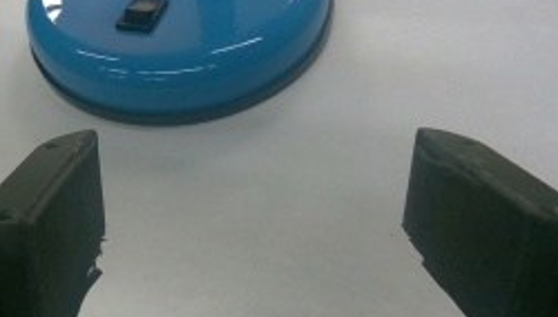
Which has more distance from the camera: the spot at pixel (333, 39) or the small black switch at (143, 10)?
the spot at pixel (333, 39)
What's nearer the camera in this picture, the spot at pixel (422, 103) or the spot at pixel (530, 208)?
the spot at pixel (530, 208)
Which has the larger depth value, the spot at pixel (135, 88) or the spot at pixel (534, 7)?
the spot at pixel (534, 7)
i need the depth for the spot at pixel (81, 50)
18.6 centimetres
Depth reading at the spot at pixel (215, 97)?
18.9 centimetres
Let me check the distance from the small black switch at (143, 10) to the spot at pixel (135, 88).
3.5 centimetres
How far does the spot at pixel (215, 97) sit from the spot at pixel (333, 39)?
6.7 centimetres
